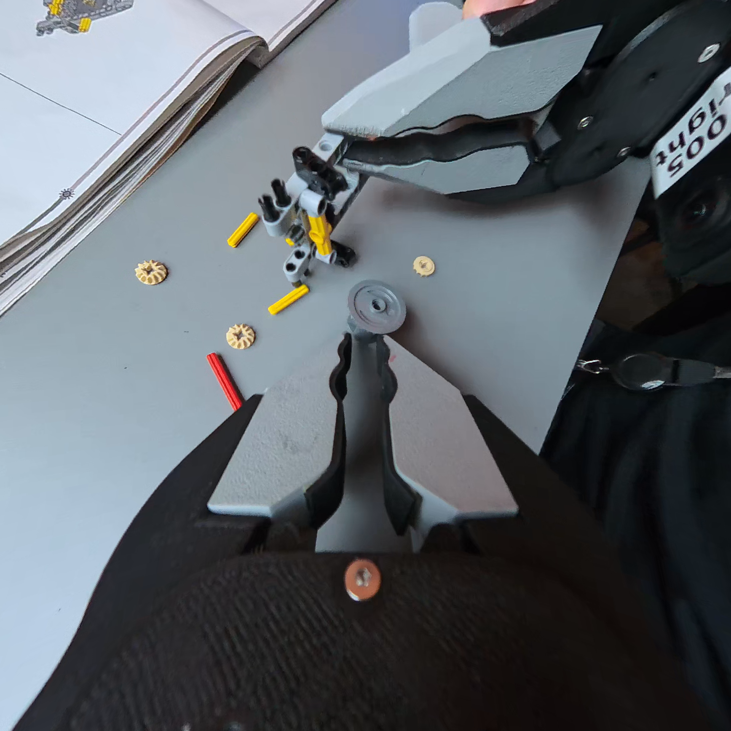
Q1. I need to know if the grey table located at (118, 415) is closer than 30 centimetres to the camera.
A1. Yes

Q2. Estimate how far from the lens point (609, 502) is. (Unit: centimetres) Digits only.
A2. 20.9

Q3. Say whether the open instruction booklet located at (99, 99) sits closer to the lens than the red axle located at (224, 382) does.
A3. No

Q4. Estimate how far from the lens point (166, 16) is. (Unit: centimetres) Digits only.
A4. 17.9

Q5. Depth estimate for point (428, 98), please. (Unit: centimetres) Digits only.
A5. 11.6

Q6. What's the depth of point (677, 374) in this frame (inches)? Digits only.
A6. 8.0

